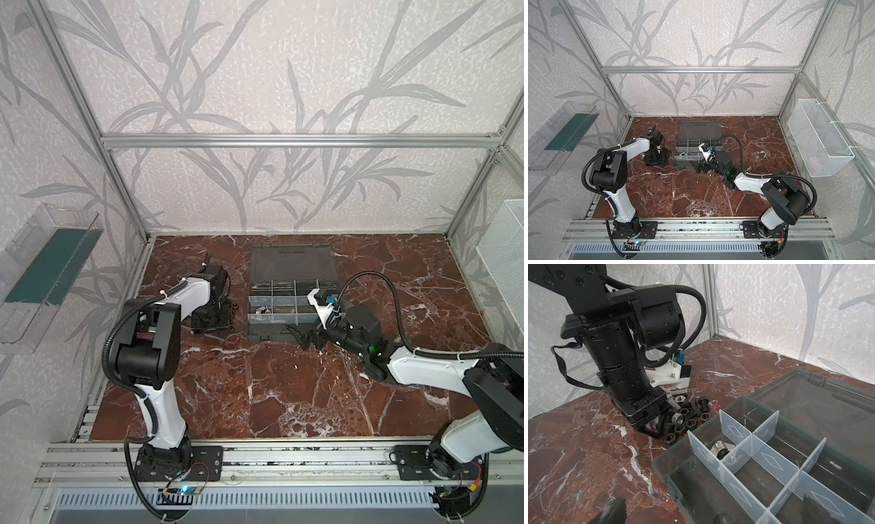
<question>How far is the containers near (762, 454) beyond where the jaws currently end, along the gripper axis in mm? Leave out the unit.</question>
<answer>134</answer>
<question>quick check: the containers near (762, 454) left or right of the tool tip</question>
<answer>right</answer>
